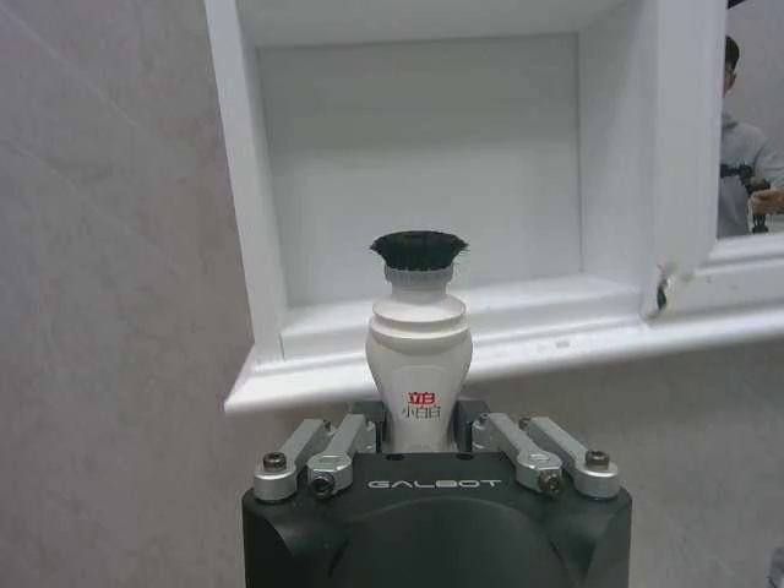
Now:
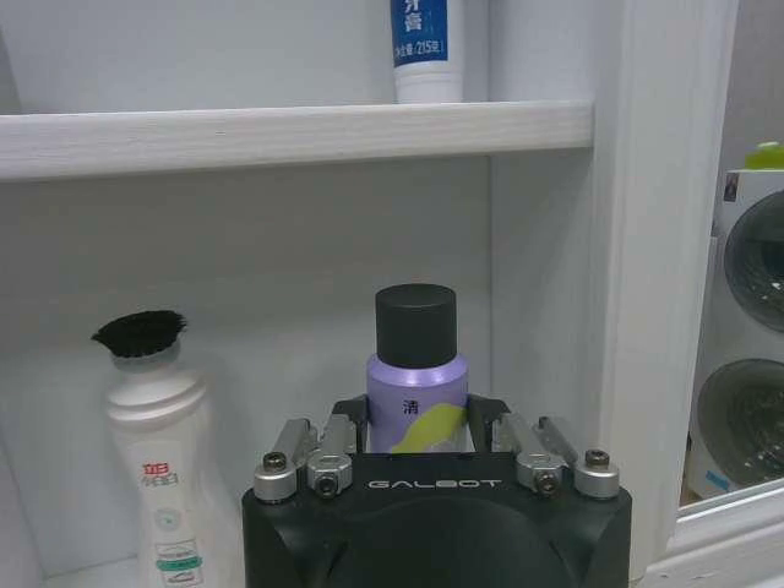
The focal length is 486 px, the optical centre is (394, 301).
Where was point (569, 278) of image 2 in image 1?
[631, 75]
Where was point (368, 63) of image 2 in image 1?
out of view
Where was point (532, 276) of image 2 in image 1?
[607, 93]
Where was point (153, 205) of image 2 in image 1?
[369, 59]
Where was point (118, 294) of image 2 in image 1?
[346, 115]
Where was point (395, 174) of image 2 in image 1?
[513, 44]
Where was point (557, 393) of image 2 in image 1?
[626, 158]
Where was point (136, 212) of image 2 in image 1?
[360, 63]
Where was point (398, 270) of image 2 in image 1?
[514, 110]
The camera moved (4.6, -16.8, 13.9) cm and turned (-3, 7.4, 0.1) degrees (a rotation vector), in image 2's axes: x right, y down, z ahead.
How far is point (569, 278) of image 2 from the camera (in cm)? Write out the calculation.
In image 1: (631, 75)
Lens distortion: small
Corrected for the turn = (631, 75) rotated by (3, -7.4, -0.1) degrees = (562, 56)
Shift in y = 56 - 278 = -222 px
Pixels from centre = 56 - 301 = -245 px
Depth = (focal length * move down - pixels from centre * move ahead) / shift = (486 * (-16.8) - (-245) * 13.9) / (-222) = (-8164.8 - (-3405.5)) / (-222) = -4759.3 / (-222) = 21.4 cm
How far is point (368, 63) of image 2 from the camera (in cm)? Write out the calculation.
In image 1: out of view, so can't triangulate
Depth by eye ≈ 23.9 cm
